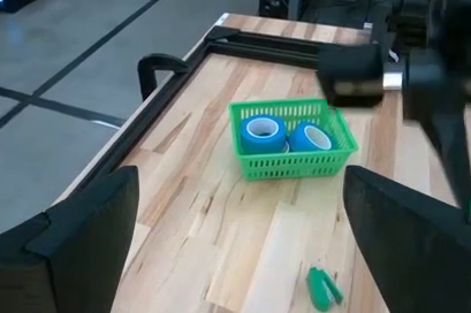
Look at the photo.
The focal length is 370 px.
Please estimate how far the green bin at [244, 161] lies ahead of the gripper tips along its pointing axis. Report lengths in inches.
12.6
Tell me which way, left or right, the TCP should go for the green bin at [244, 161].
right
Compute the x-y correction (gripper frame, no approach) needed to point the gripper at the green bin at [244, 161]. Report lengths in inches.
right: 1.3 / down: 6.1
